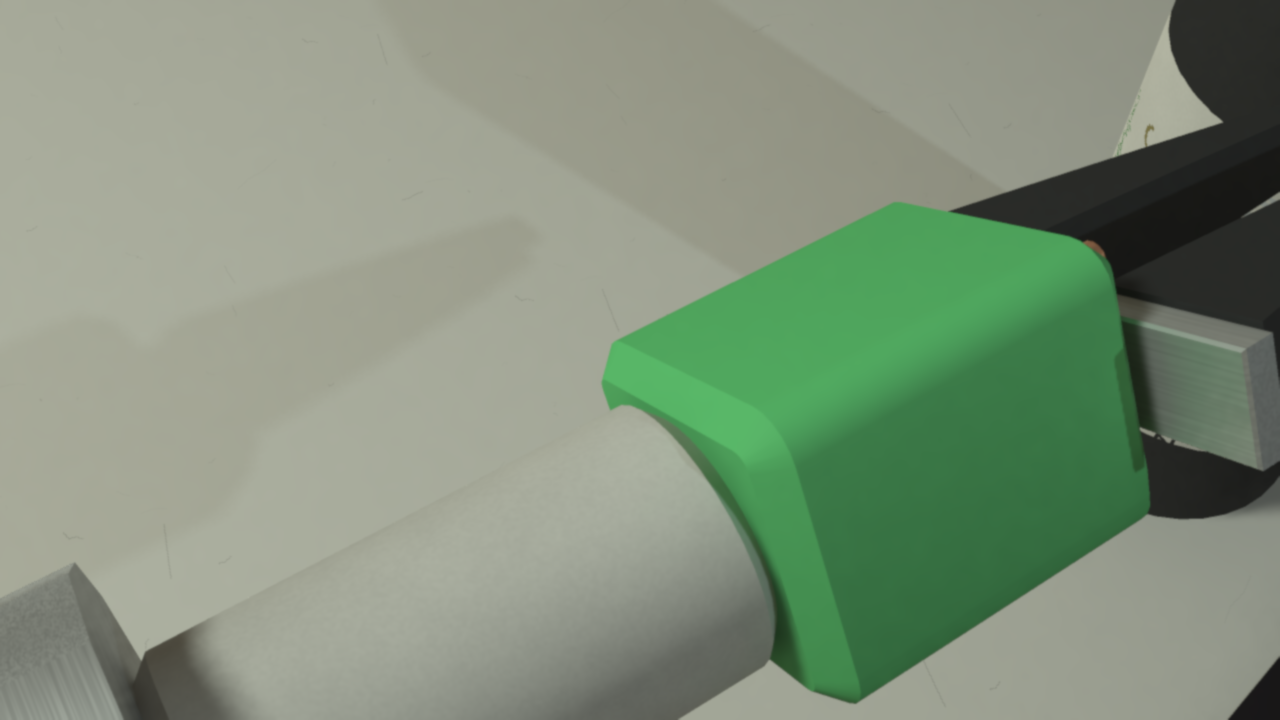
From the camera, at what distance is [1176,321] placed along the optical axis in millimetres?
191

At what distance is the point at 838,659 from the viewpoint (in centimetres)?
18.3

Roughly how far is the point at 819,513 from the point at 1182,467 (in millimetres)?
280

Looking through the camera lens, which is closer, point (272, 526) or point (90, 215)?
point (272, 526)

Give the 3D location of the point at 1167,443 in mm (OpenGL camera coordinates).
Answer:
(159, -25, -409)

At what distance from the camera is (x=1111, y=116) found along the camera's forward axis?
21.56 inches

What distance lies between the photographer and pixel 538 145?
1.762 ft

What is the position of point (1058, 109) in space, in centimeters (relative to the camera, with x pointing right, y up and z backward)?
(16.9, 10.1, -55.0)

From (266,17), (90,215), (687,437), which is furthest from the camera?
(266,17)

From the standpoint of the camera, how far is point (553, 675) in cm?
16.8

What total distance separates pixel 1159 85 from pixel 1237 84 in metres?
0.03

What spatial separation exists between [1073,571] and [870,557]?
0.27 metres

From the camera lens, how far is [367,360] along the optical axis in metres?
0.47

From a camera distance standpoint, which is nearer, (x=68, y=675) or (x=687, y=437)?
(x=68, y=675)

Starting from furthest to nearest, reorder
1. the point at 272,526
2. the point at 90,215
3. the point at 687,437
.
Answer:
the point at 90,215 → the point at 272,526 → the point at 687,437

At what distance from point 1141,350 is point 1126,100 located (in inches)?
15.45

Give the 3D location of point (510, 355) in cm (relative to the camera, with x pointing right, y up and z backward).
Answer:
(-4.5, 0.2, -47.6)

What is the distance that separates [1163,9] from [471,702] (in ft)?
1.73

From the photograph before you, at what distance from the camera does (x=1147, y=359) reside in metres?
0.20

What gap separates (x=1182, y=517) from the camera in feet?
1.43

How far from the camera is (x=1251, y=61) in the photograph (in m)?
0.31

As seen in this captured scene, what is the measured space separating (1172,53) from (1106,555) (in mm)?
166
